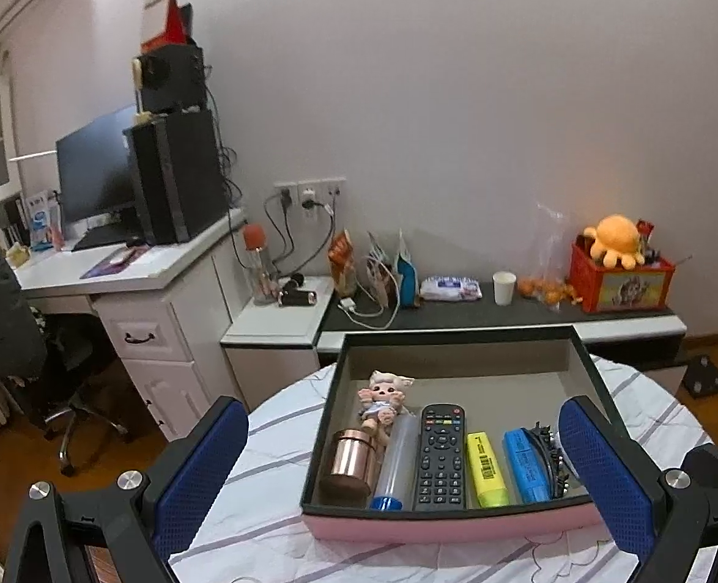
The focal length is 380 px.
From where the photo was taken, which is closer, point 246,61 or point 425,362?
point 425,362

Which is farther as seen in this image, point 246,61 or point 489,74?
point 246,61

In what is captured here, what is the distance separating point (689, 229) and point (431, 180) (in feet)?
3.47

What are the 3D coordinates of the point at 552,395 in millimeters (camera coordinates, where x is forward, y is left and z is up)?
(382, -221, -121)

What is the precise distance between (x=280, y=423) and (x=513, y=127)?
3.510 ft

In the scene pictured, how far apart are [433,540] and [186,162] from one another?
3.519 feet

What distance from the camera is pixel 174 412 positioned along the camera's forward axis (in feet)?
3.47

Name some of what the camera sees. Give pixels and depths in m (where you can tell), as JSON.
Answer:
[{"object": "chair", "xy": [73, 352]}, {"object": "blue highlighter", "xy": [526, 466], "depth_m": 0.293}, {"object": "copper jar", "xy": [351, 463], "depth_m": 0.299}, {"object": "white desk", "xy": [122, 280], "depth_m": 0.836}, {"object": "orange plush", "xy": [617, 238], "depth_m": 0.938}, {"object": "black remote", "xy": [440, 460], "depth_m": 0.317}]

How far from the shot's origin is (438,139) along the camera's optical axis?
1.09 meters

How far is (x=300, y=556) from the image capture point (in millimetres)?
260

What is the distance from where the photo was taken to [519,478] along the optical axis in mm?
286

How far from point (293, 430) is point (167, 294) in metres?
0.64

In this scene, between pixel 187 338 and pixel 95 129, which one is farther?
pixel 95 129

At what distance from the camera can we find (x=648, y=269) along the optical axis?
0.92 metres

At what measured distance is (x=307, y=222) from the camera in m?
1.26

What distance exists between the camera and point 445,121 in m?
1.06

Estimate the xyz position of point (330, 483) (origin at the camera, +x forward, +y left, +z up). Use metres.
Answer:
(0.294, 0.028, -0.164)

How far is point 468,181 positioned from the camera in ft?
3.71
